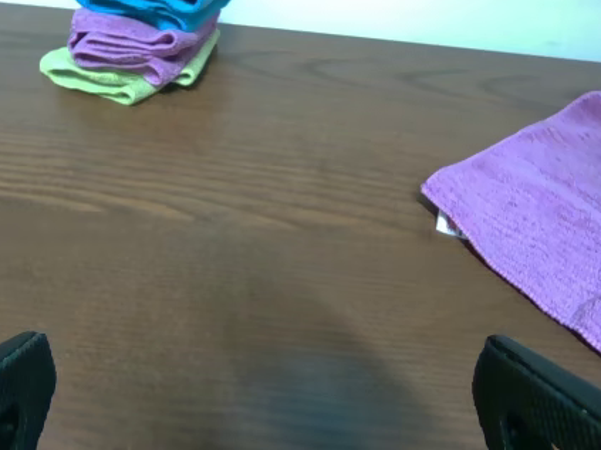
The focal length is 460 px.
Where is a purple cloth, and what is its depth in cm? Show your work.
Position in the image: (112, 43)
Endpoints: (68, 45), (197, 50)
Size in the image = √((197 - 68)² + (50 - 45)²) = 129 px
Real size ≈ 11.9 cm
Depth = focal length · real size / size in the image = 460 · 11.9 / 129 = 42.4 cm
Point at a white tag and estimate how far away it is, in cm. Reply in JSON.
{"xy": [445, 227], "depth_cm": 34.3}
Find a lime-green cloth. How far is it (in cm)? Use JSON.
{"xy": [117, 85], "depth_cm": 42.3}
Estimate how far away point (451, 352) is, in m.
0.265
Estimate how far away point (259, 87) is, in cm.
47.2
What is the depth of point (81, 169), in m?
0.352
